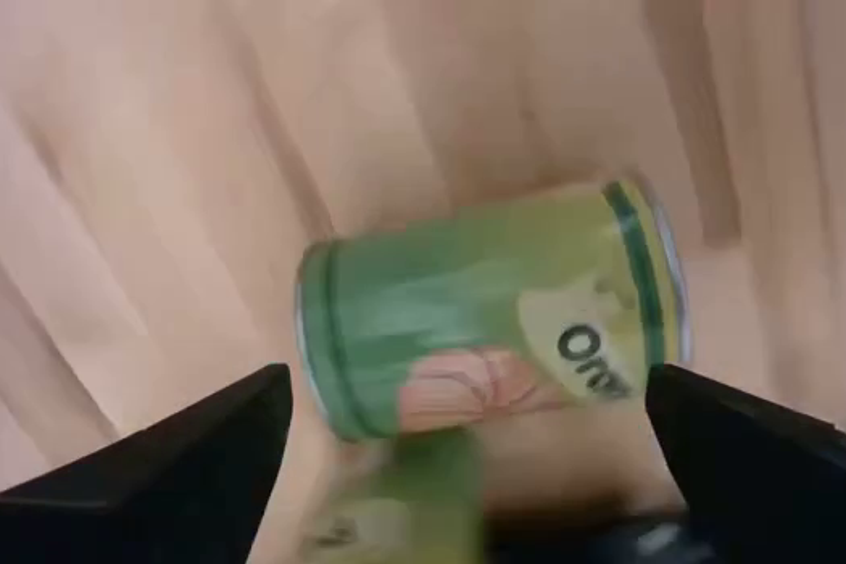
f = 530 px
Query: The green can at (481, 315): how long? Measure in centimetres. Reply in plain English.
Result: Estimated 10.0 cm.
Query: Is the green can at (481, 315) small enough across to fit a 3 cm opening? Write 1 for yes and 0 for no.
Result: 0
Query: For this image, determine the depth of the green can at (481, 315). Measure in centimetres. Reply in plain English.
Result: Roughly 13.4 cm.
